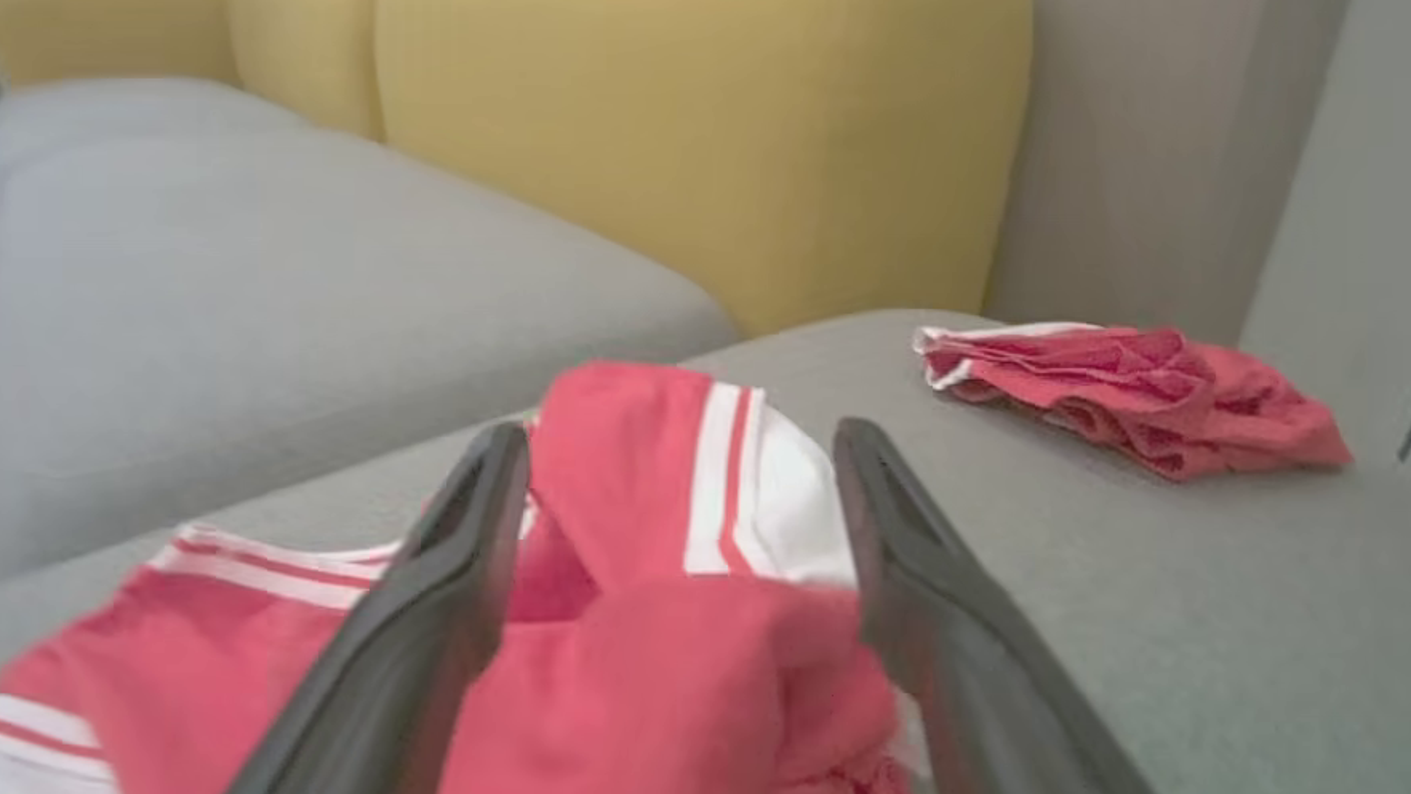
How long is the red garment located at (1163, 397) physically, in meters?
0.205m end to end.
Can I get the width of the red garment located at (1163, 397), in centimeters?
Just about 5.9cm.
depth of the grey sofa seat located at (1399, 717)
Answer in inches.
I'd say 9.7in.
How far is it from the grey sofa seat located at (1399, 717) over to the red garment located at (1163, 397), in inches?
Looks like 5.8in.
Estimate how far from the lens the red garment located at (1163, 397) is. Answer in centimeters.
Depth: 35.0cm.
